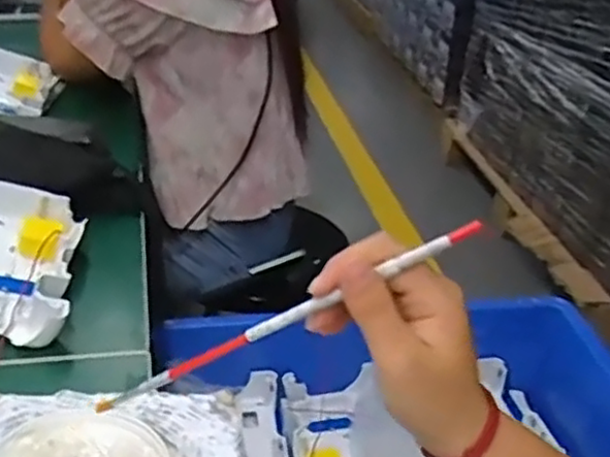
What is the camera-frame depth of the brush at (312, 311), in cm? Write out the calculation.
Edge pixels: (98, 410), (481, 225)
Actual size parallel to the image plane ≈ 22.0 cm
Size in pixels = √((481 - 98)² + (410 - 225)²) = 425 px
Focal length ≈ 710 px
Distance = focal length · actual size / size in pixels = 710 · 22.0 / 425 = 36.8 cm
